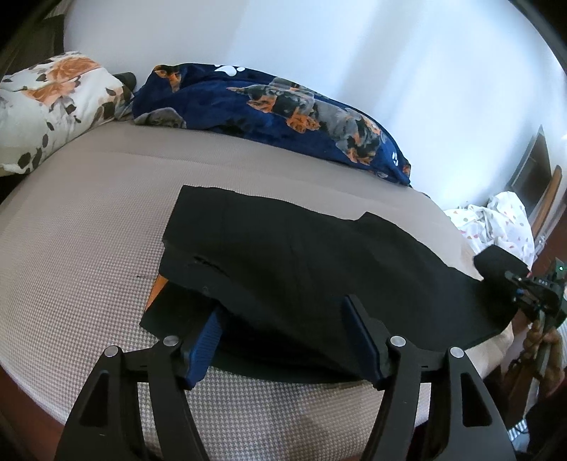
nearest pick (the point at (386,94), the point at (385,253))	the point at (385,253)
the point at (344,75) depth value	51.0 cm
the point at (330,147) depth (from camera)	50.6 cm
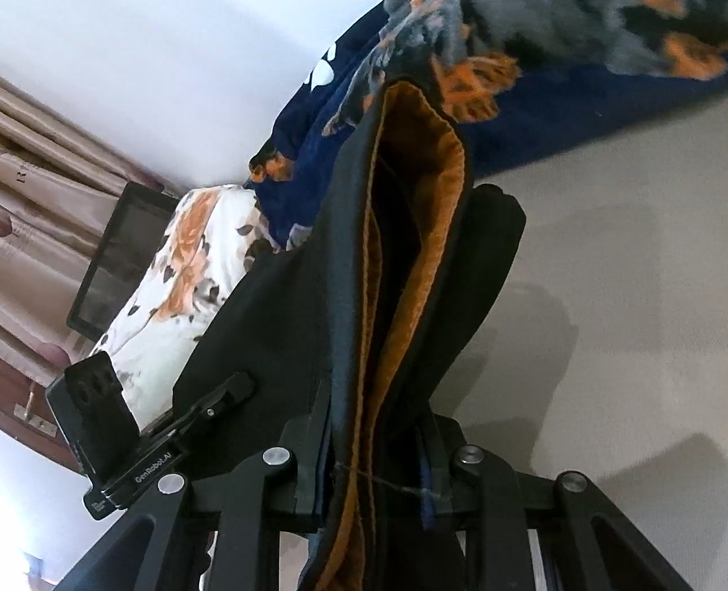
nearest pick (the point at (315,117), the point at (541,70))	the point at (541,70)
the point at (606,327) depth value	14.5 cm
the point at (158,264) depth (from camera)	71.7 cm
